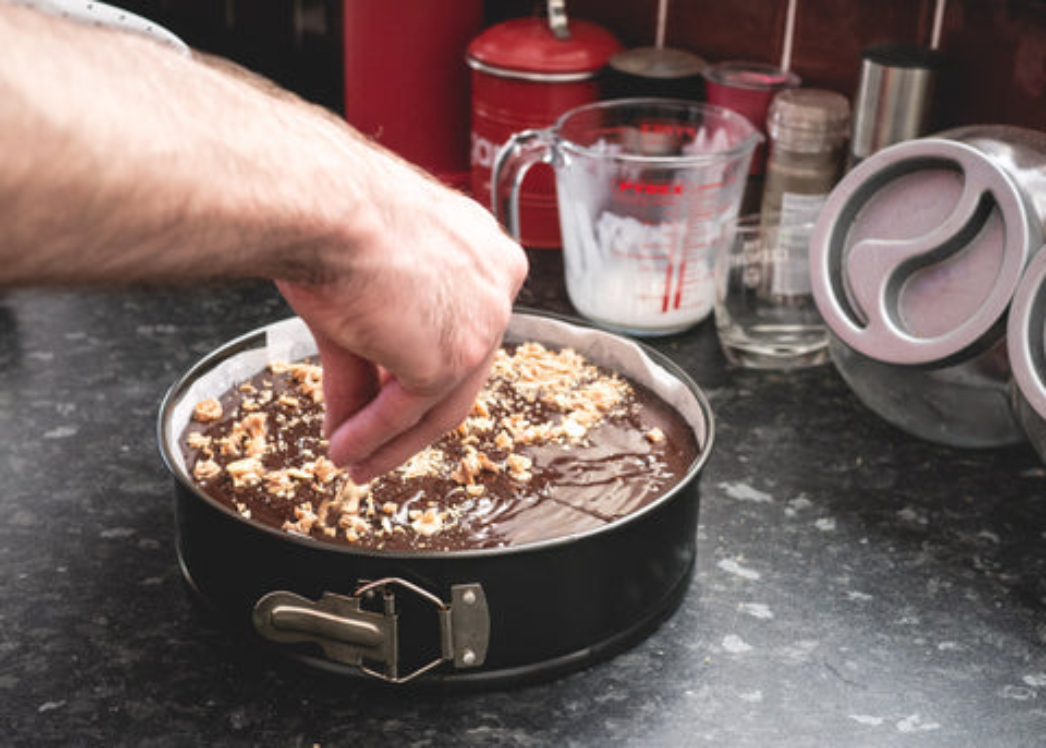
A straight line from the canister lid seen at 922,254 to the glass measuring jug seen at 637,203 would be 0.179m long.
Of the two, the chocolate cake and the glass measuring jug, the farther is the glass measuring jug.
Seen from the camera, the pan latch lies at a depth of 0.743m.
The range from the camera to the red metal canister seen at 530,101 is 1.105m.
The straight-line distance between the red metal canister seen at 530,101 and the pan latch seen at 378,626 is 0.453m.
The 3D distance between the chocolate cake seen at 456,483 and the spot at pixel 258,251 comes to 0.217m.
The depth of the spot at pixel 258,251 is 0.635m.
